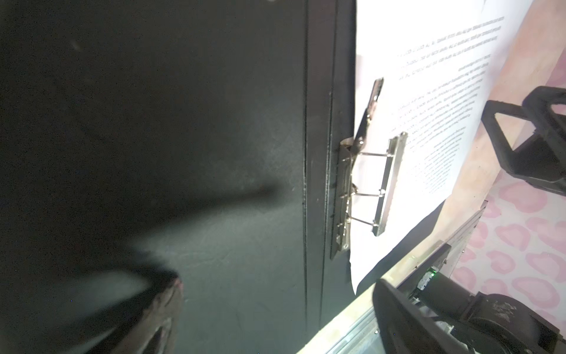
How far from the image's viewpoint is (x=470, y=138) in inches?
9.53

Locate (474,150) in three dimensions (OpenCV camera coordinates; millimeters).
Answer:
(284, -35, 284)

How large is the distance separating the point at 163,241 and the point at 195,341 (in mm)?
71

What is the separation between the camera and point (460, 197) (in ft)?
1.106

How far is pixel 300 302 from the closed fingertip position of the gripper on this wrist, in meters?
0.086

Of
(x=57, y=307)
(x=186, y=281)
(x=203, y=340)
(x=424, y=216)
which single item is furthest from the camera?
(x=424, y=216)

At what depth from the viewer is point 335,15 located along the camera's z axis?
8.6 cm

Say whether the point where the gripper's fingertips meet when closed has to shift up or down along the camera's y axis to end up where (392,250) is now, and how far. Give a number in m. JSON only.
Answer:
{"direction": "down", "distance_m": 0.036}

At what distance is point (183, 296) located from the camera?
0.095m

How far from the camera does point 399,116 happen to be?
5.56 inches

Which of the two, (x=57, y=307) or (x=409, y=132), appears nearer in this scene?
(x=57, y=307)

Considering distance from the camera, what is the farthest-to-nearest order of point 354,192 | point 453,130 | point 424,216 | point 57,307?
point 424,216, point 453,130, point 354,192, point 57,307

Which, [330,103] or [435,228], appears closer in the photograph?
[330,103]

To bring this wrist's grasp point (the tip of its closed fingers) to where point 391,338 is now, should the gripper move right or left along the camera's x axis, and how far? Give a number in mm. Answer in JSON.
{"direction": "right", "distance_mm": 47}

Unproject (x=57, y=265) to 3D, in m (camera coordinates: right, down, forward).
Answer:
(-0.071, 0.027, 0.064)

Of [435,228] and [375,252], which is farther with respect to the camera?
[435,228]

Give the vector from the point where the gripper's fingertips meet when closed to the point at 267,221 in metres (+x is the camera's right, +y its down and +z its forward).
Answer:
(-0.004, -0.028, 0.014)

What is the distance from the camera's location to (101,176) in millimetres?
62

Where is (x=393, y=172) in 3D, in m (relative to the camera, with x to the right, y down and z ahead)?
(0.077, -0.003, 0.131)

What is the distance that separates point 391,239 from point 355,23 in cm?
21.1

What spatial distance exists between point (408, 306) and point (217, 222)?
0.082 meters

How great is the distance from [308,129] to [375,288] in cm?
7.8

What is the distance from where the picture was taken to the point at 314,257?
0.149 m

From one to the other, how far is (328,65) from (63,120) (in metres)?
0.097

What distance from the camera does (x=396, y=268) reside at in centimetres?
29.1

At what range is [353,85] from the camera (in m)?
0.107

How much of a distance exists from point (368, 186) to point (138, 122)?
0.150m
